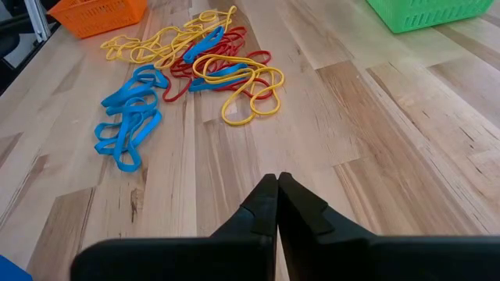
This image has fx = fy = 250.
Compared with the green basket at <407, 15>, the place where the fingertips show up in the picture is lower.
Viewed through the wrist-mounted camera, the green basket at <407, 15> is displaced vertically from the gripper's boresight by 8.5 centimeters up.
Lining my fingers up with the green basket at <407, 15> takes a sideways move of 14.2 centimeters right.
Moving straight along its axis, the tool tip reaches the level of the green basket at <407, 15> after 18.5 centimeters.
